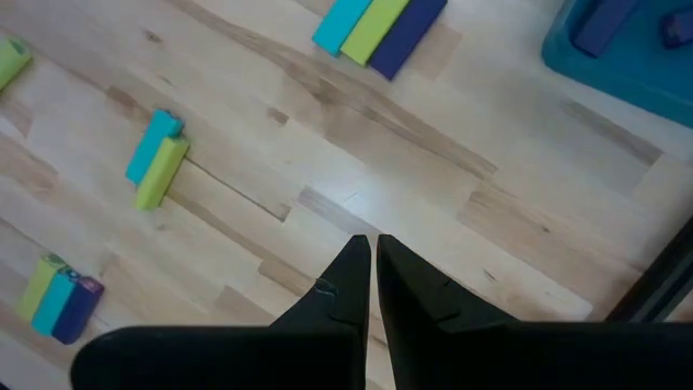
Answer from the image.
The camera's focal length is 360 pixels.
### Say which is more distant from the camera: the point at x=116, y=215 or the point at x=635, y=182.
That's the point at x=116, y=215.

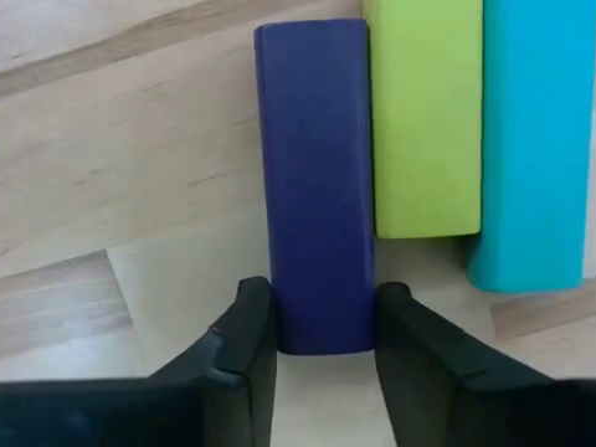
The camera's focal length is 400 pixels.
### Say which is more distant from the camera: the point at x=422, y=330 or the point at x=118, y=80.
That's the point at x=118, y=80.

